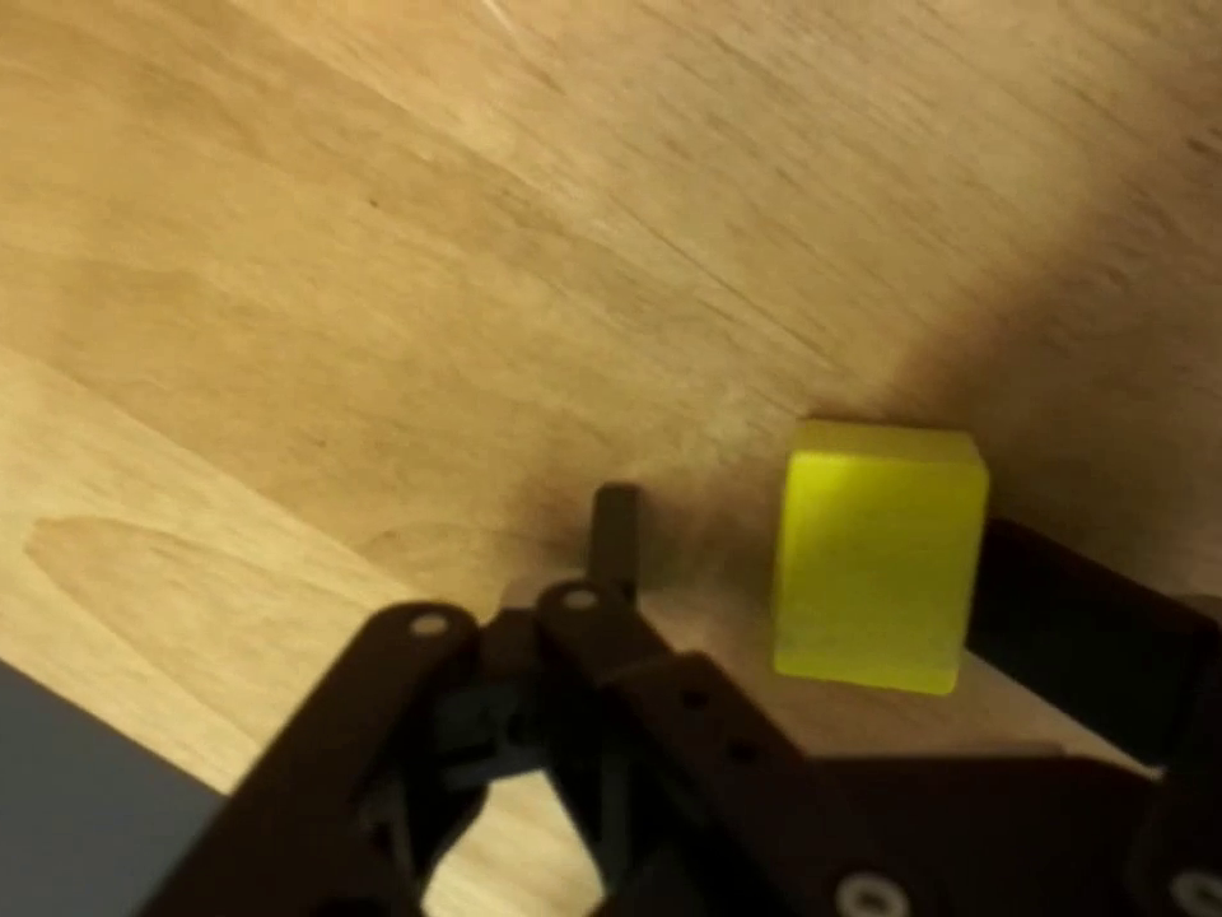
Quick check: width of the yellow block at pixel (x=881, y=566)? 2.9 centimetres.
